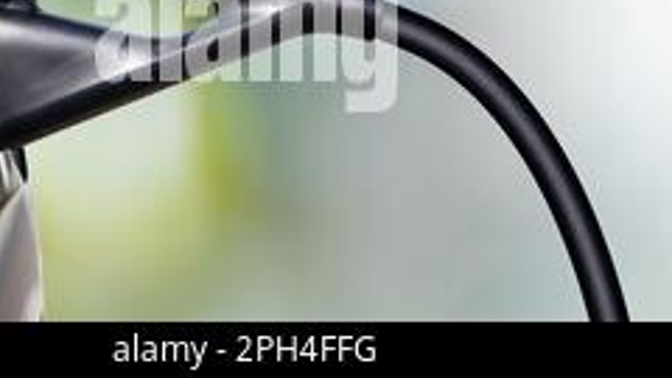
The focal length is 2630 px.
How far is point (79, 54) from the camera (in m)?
1.434
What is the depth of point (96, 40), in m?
1.433
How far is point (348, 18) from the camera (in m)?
1.470
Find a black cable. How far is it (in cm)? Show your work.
Location: (527, 147)
Edge pixels: (407, 9), (625, 320)
Apparent size = √((625 - 407)² + (320 - 9)²) = 380 px
Real size ≈ 22.0 cm
Depth = focal length × real size / apparent size = 2630 × 22.0 / 380 = 152.3 cm
